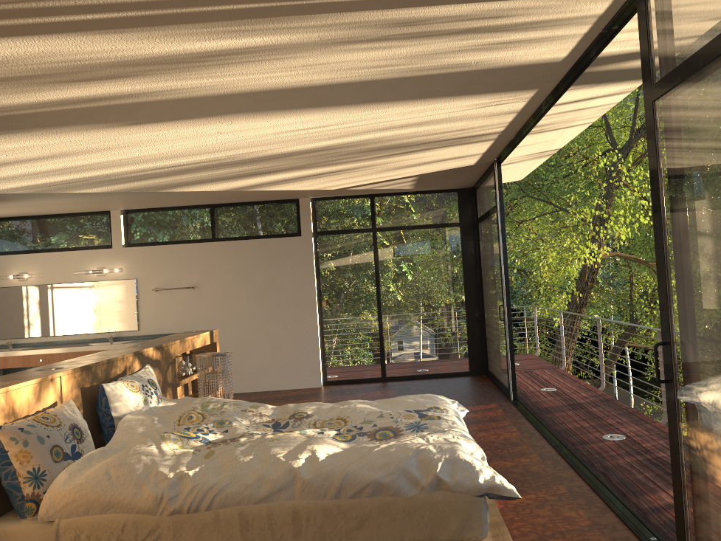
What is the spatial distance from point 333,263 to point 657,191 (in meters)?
6.29

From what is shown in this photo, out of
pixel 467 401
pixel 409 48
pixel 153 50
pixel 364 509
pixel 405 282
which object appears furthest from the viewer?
pixel 405 282

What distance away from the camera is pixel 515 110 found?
14.7ft

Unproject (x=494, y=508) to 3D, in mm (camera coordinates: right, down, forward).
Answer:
(603, 1074, 2921)

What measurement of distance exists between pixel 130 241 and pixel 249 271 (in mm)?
1614

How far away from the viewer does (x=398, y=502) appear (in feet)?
8.54

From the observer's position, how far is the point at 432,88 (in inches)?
138

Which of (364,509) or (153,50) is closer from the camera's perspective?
(153,50)

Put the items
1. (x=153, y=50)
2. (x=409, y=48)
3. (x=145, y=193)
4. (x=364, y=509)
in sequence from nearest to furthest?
(x=153, y=50), (x=364, y=509), (x=409, y=48), (x=145, y=193)

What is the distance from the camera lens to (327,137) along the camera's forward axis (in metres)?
4.15

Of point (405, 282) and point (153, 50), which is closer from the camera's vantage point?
point (153, 50)

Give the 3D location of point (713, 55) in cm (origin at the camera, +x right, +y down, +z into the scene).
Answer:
(116, -71, 206)

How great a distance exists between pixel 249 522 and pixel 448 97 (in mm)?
2503

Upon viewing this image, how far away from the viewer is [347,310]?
865 centimetres

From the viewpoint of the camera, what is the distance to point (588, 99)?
468 cm

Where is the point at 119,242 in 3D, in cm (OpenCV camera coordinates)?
(-312, -37, 872)

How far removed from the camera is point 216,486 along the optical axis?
2.69 meters

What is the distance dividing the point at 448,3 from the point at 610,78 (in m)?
2.21

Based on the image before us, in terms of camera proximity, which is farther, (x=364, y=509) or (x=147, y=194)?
(x=147, y=194)

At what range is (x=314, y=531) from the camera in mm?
2616

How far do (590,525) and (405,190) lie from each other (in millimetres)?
5403

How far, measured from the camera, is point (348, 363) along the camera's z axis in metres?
8.65

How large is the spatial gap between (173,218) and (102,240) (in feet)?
3.17
